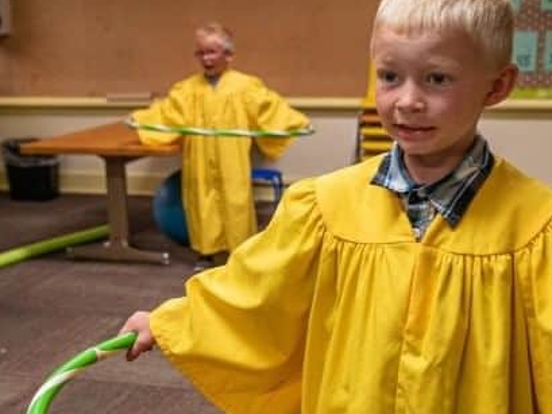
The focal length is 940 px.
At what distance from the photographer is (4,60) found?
797 cm

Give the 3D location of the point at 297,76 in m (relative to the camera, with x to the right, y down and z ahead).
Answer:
(0.16, -0.99, 7.25)

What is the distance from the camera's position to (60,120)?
26.1 feet

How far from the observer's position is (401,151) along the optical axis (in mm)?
1490

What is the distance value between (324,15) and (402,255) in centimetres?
583

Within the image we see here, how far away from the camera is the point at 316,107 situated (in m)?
7.20

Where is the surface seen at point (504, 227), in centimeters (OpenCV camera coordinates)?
(34, 3, 142)

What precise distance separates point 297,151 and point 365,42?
3.19 feet

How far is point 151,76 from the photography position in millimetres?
7594

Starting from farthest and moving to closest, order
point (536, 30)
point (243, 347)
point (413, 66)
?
point (536, 30) > point (243, 347) > point (413, 66)

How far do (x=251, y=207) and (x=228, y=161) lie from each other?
324mm

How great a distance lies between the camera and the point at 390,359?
144 cm

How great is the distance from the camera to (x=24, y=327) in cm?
462

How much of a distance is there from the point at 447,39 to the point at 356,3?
19.1 feet

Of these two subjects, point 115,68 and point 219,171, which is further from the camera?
point 115,68

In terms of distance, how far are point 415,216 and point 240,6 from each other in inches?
237

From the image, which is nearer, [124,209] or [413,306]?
[413,306]

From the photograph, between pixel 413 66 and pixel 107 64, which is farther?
pixel 107 64

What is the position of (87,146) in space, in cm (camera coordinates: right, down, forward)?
(-113, -36, 558)

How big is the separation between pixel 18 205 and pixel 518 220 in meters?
6.58

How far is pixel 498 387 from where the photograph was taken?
4.58 ft

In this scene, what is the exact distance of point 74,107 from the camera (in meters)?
7.80

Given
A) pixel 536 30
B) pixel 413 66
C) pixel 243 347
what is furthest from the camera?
pixel 536 30
